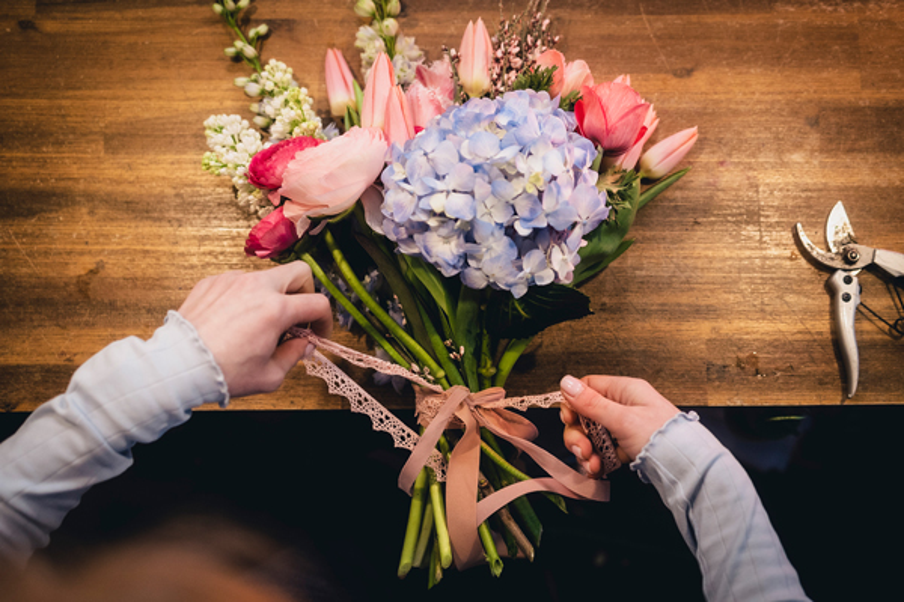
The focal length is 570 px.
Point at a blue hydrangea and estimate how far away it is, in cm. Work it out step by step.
Position in the image: (496, 193)
Endpoints: (381, 208), (595, 181)
Span in the image = √((595 - 381)² + (208 - 181)²) = 216 px
True span ≈ 14.5 cm
Depth = focal length · true span / span in the image = 570 · 14.5 / 216 = 38.3 cm
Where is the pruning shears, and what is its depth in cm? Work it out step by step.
Position in the image: (849, 282)
Endpoints: (839, 200), (853, 395)
Span in the image = √((853 - 839)² + (395 - 200)²) = 196 px
True span ≈ 19.9 cm
Depth = focal length · true span / span in the image = 570 · 19.9 / 196 = 57.9 cm
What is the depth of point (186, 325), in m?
0.388
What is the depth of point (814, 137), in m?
0.613
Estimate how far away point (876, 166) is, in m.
0.611
